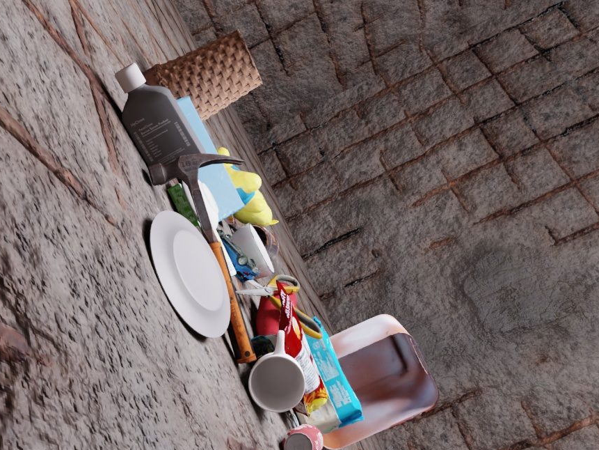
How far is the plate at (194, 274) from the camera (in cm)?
83.0
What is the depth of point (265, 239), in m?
1.450
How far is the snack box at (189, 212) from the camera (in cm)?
106.5
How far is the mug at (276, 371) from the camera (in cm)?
94.9
